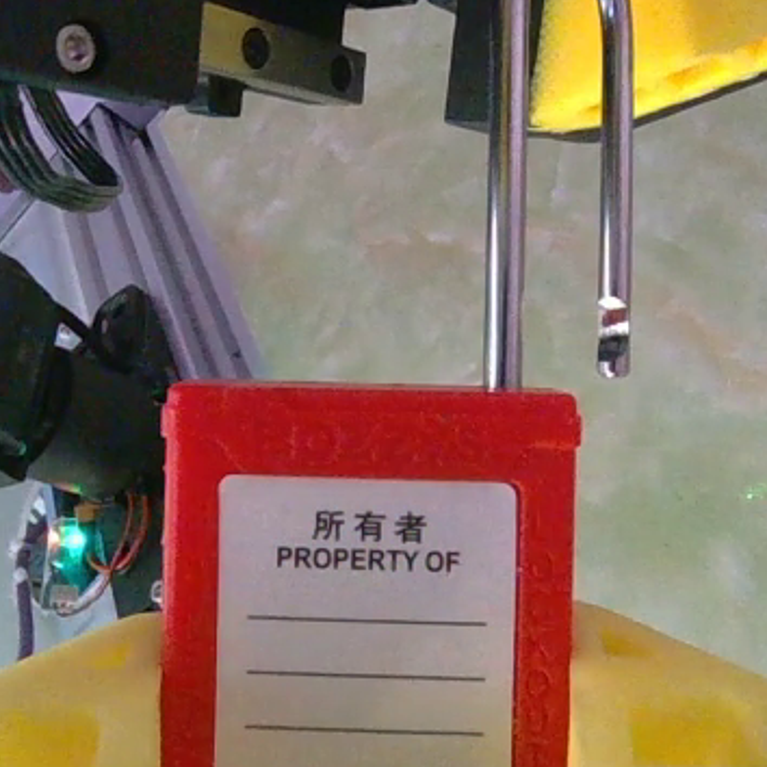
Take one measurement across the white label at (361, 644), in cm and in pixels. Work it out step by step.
True size: about 2.6 cm
Edge pixels: (220, 640), (513, 650)
Apparent size = sqrt((513 - 220)^2 + (650 - 640)^2) = 293 px
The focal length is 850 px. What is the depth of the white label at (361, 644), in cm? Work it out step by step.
Depth = focal length * true size / apparent size = 850 * 2.6 / 293 = 7.5 cm
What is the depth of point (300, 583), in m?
0.076
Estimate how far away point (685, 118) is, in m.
0.306
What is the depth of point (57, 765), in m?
0.071
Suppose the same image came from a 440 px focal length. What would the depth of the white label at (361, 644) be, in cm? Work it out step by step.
Depth = focal length * true size / apparent size = 440 * 2.6 / 293 = 3.9 cm
